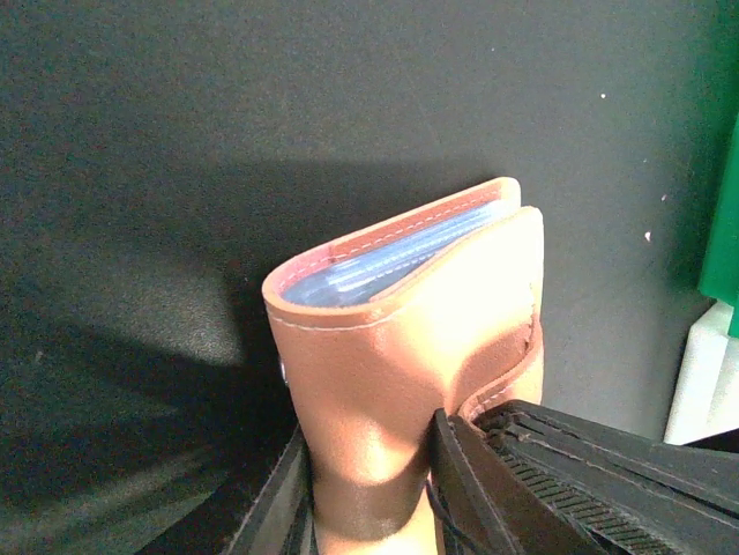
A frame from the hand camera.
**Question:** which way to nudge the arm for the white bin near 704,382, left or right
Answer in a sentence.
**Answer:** It's right for the white bin near 704,382.

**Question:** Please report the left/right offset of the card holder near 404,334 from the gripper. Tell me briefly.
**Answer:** Estimate: 5 mm to the right.

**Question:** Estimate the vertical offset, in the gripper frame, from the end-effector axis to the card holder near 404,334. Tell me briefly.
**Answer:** Just 29 mm up.

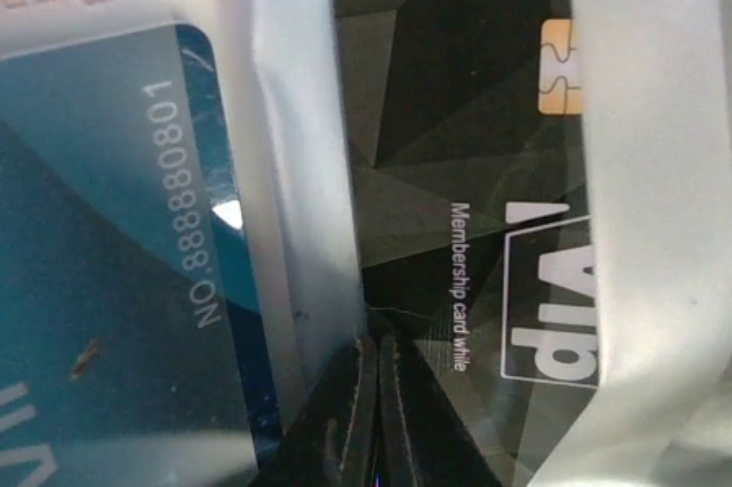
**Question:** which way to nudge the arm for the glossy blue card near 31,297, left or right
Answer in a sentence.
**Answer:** It's left for the glossy blue card near 31,297.

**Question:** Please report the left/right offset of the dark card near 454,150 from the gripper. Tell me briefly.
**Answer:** Estimate: 9 mm to the right.

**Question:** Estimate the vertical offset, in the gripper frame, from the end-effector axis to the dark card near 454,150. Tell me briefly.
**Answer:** Just 38 mm up.

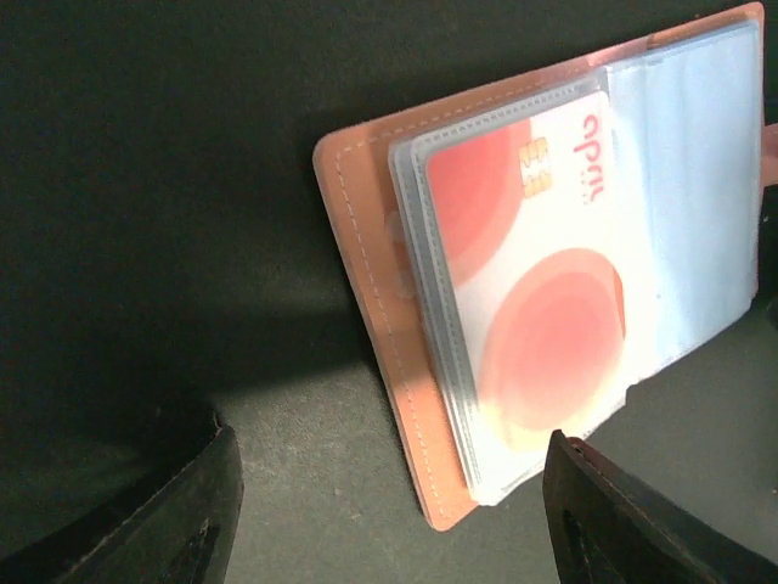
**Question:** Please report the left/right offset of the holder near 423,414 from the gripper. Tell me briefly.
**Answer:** Estimate: 7 mm to the right.

